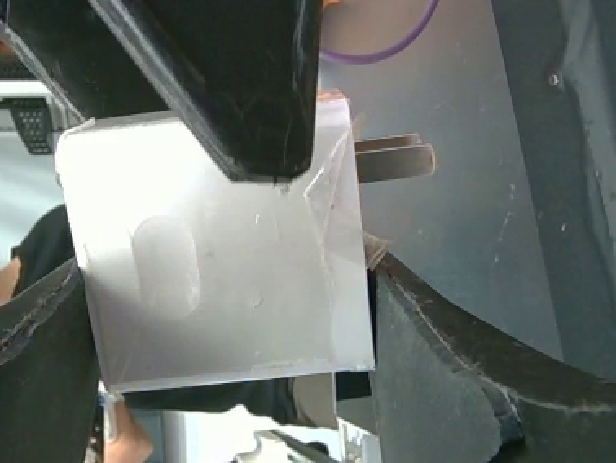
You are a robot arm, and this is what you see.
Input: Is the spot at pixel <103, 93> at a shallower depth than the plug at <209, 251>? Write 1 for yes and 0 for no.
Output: 0
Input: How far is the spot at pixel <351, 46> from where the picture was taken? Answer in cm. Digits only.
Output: 73.5
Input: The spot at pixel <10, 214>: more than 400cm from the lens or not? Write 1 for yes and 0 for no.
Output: 0
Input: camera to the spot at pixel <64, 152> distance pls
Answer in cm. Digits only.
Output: 11.7
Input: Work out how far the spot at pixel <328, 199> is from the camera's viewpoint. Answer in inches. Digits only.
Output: 4.7
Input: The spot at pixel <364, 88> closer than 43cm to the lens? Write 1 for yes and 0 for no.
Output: 0
